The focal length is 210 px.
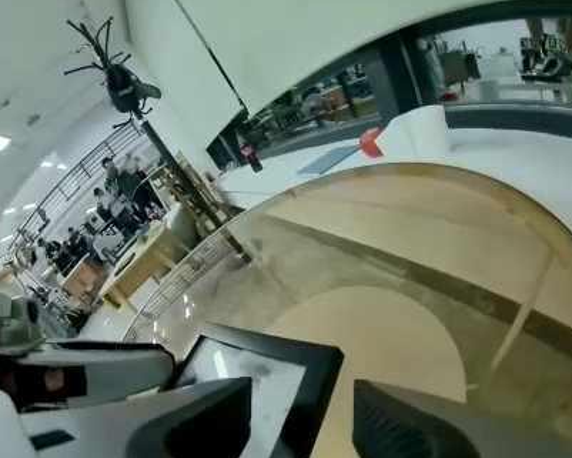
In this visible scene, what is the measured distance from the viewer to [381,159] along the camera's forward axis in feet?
1.77

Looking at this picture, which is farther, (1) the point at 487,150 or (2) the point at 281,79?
(2) the point at 281,79

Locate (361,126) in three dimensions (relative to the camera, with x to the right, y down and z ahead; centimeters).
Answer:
(29.0, -41.9, 82.2)

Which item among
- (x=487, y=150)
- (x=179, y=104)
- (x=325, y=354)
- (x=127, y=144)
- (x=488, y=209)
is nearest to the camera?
(x=325, y=354)

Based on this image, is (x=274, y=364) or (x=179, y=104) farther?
(x=179, y=104)

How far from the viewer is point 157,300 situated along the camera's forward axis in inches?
15.78

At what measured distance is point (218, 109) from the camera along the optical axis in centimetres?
148.9

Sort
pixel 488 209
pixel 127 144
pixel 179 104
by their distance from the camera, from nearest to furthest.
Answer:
pixel 488 209 < pixel 179 104 < pixel 127 144

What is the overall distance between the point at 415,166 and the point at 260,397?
0.34m

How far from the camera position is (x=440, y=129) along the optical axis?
0.38 meters

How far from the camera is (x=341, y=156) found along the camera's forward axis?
717mm

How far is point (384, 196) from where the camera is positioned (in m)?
0.35

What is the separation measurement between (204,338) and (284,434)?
12.1 cm

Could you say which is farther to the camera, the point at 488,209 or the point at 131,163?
the point at 131,163

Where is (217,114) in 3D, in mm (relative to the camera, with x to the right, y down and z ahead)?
(-515, -867, 1581)

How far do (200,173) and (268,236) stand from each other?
264.6 cm

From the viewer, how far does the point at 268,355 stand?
129 mm

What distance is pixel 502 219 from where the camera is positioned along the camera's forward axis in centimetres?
16.6

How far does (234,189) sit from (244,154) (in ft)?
1.42

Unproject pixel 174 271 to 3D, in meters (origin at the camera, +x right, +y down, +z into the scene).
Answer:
(-0.242, 0.084, 0.438)

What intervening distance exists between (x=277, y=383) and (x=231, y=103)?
1.51 metres

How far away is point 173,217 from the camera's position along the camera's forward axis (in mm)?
2075

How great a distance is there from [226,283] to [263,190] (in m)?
0.72
